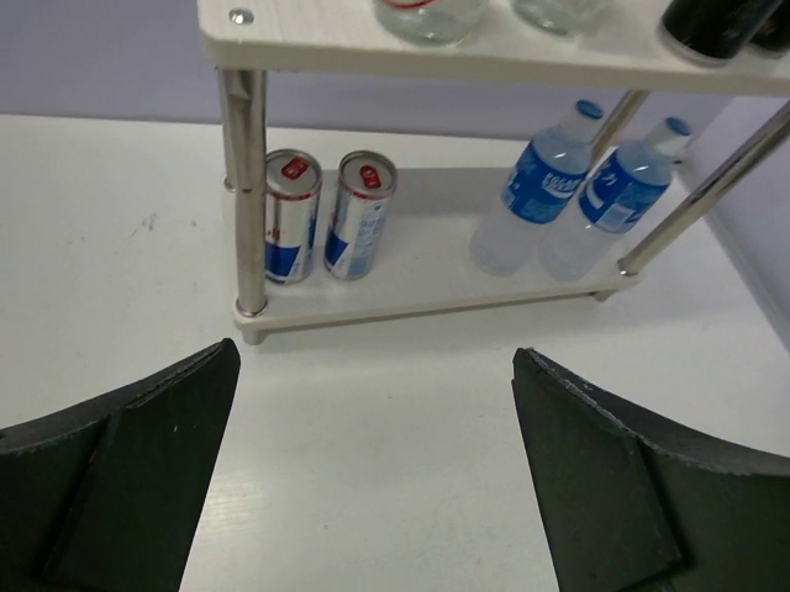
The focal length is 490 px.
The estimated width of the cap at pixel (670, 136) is 3.4cm.
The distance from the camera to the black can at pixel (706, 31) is 30.4cm.
